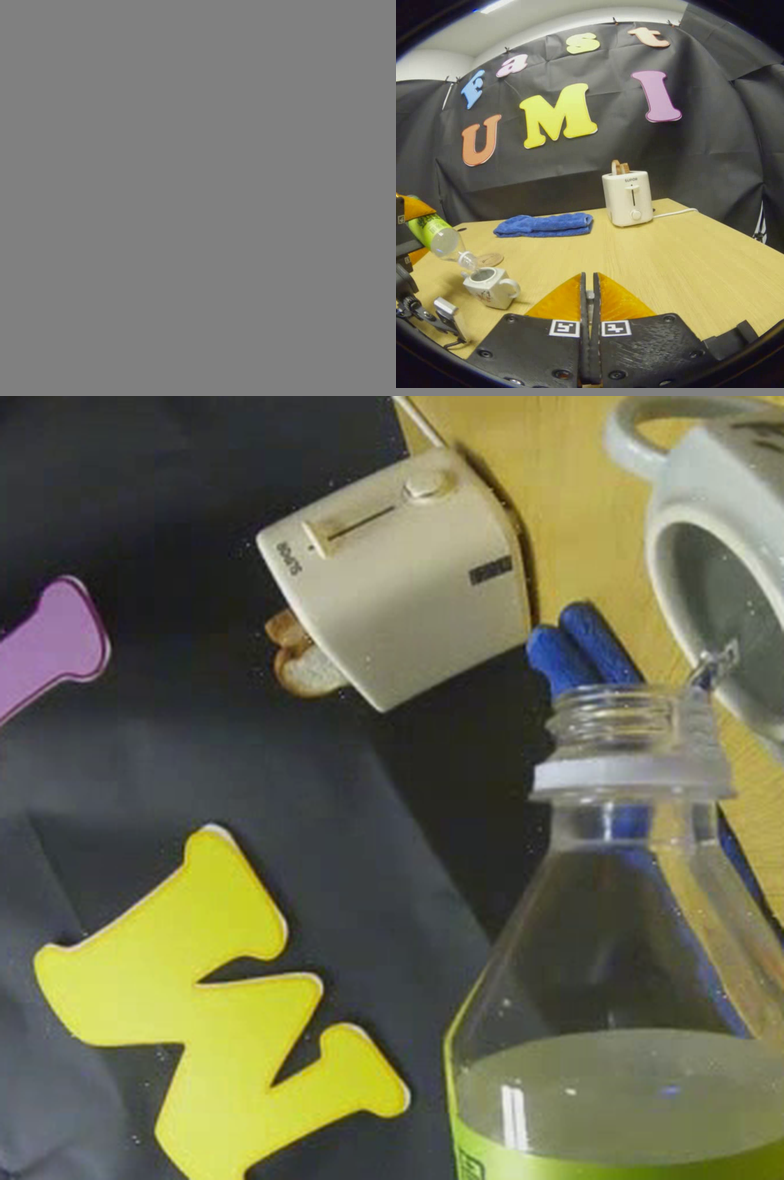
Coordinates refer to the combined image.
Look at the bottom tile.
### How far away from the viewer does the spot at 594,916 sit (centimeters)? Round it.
About 9cm.

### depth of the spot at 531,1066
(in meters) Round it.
About 0.08m.

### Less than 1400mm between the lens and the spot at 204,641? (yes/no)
Yes.

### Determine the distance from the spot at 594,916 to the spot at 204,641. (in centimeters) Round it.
About 71cm.

